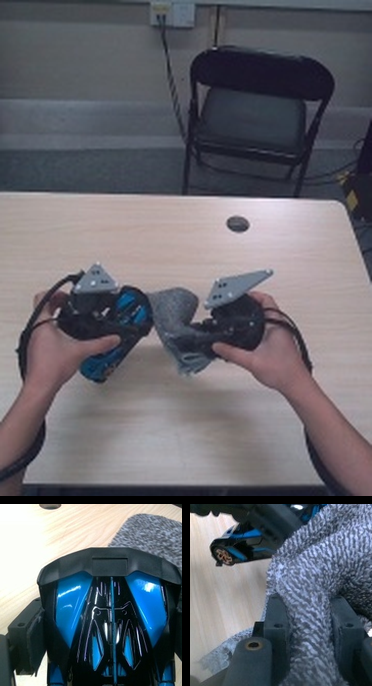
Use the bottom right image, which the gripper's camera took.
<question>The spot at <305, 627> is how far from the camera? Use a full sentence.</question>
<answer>Measured from the camera, the spot at <305, 627> is 8.4 cm away.</answer>
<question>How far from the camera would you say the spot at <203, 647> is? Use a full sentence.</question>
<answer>The distance from the camera to the spot at <203, 647> is 22.8 cm.</answer>
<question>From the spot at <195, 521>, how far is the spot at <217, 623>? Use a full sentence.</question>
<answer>Measured point to point, the spot at <195, 521> and the spot at <217, 623> are 18.7 cm apart.</answer>
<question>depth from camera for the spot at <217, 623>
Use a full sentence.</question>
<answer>The range from the camera to the spot at <217, 623> is 24.1 cm.</answer>
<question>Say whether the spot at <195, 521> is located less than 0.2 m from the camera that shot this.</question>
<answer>no</answer>
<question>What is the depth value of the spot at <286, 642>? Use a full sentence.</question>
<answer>Relative to the camera, the spot at <286, 642> sits at a depth of 7.6 cm.</answer>
